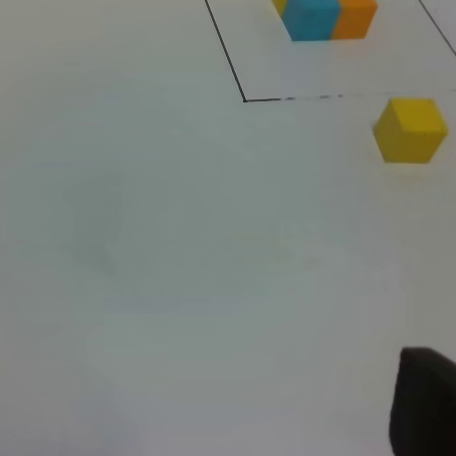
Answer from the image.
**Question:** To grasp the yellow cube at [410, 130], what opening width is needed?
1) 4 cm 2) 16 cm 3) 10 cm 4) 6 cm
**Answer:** 4) 6 cm

